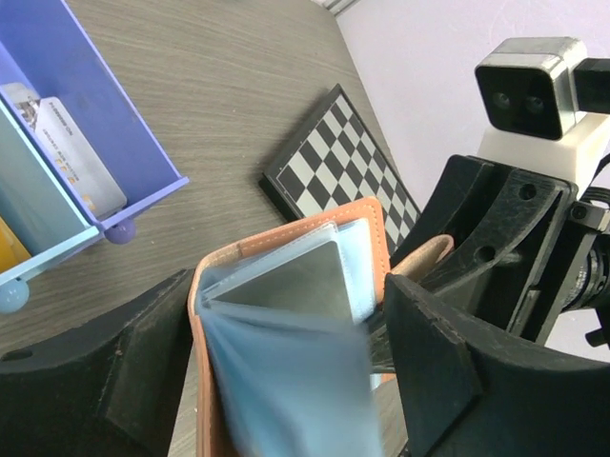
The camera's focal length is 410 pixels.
Subtracting the depth of pixel (300, 407) from that of pixel (278, 40) gives 493 millimetres.
The dark grey credit card near (313, 281) has a depth from the camera of 148 millimetres.
Pixel (300, 407) and pixel (278, 40) sit about 595 millimetres from each other.
